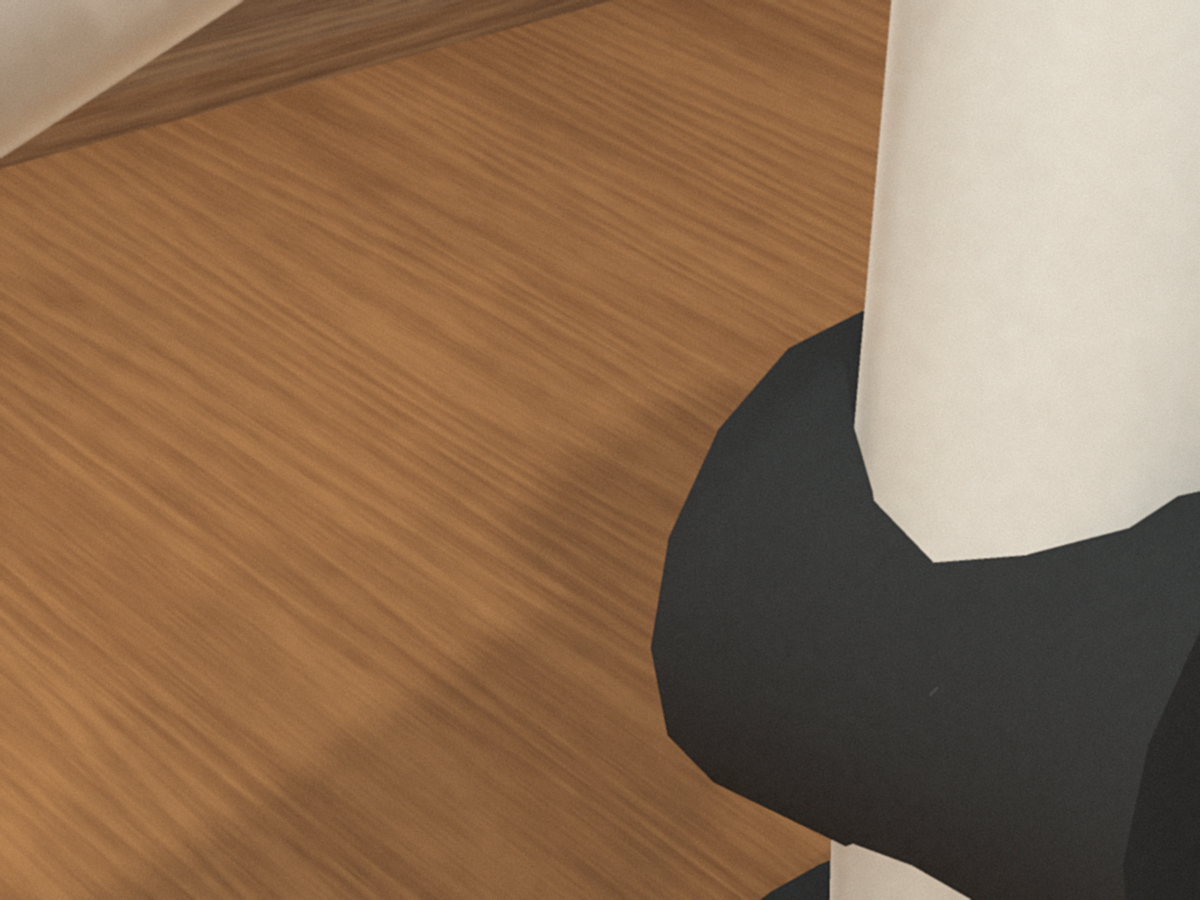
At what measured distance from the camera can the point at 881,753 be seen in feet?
2.097

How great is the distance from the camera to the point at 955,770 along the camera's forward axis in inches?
24.75

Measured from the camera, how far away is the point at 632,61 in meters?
1.265

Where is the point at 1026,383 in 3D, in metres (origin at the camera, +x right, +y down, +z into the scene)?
(0.074, -0.012, 0.612)

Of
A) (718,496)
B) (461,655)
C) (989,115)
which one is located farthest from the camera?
(461,655)

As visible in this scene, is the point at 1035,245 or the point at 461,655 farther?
the point at 461,655

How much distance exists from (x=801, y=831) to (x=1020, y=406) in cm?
23.8

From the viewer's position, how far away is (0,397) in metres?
1.034

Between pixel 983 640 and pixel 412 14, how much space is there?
2.245ft

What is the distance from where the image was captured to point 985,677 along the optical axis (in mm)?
621

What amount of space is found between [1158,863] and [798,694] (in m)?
0.075

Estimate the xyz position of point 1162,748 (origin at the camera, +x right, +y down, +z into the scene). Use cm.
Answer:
(9.7, 5.1, 60.5)

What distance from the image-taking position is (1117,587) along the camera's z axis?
2.010ft

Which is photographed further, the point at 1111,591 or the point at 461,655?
the point at 461,655

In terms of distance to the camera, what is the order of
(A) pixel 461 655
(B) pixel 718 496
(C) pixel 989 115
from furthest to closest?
(A) pixel 461 655
(B) pixel 718 496
(C) pixel 989 115

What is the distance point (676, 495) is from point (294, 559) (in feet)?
0.357

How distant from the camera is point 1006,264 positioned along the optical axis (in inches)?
23.87

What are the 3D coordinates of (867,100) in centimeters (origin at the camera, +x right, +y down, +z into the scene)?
(9.3, -12.2, 123.0)

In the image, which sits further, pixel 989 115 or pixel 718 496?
pixel 718 496

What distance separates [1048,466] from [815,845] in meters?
0.228

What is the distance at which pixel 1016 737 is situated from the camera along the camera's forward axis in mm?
619

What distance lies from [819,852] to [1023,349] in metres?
0.240

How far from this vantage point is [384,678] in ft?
2.929
